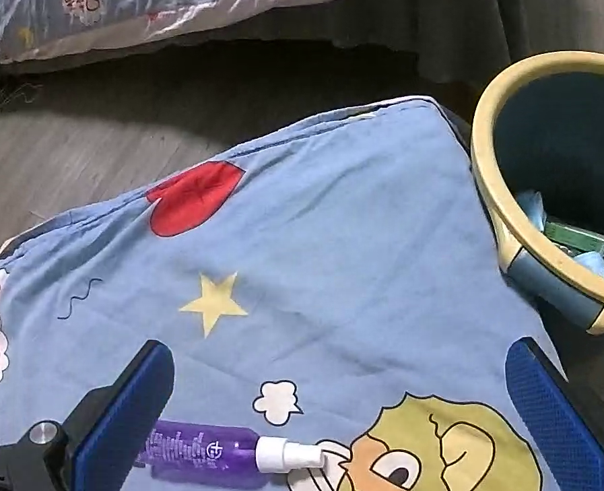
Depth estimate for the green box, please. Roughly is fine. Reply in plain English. The image puts the green box at a depth of 379 mm.
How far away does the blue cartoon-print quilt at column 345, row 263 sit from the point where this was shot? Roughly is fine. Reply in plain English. In camera coordinates, the blue cartoon-print quilt at column 345, row 263 has a depth of 283 mm.
